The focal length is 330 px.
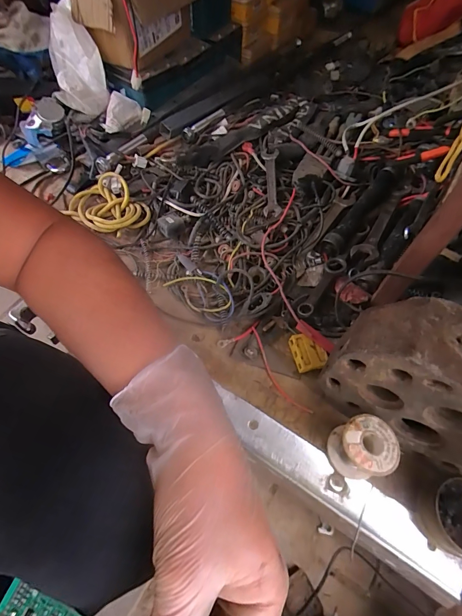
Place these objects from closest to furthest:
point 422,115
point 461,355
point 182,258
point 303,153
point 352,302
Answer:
point 461,355 < point 352,302 < point 182,258 < point 303,153 < point 422,115

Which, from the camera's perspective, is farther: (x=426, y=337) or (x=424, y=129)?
(x=424, y=129)

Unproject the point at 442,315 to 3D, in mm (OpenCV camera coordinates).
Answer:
(179, 6, 285)

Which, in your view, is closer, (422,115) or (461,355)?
(461,355)

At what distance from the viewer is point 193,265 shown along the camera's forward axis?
0.482 metres

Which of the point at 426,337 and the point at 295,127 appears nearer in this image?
the point at 426,337

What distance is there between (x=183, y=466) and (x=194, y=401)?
0.034 metres

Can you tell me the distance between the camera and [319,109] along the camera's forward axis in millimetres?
641

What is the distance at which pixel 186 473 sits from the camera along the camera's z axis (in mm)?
171

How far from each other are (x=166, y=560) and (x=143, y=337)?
0.395ft

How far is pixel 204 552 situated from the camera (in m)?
0.156

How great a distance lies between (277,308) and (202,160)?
303 mm

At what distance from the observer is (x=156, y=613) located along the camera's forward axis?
15.3 centimetres

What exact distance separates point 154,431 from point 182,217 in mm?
390

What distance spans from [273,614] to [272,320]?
31.3cm

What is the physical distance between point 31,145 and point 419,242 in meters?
0.666

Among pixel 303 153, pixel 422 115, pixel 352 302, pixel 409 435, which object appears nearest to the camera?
pixel 409 435

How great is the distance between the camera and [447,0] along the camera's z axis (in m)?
0.738

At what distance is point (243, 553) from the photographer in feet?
0.530

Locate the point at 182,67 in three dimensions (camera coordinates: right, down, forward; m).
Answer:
(-0.096, -0.476, 0.637)

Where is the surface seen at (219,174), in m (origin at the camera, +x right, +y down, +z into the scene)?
(-0.021, -0.231, 0.565)

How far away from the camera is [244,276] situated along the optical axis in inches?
18.46

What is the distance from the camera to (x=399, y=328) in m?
0.285
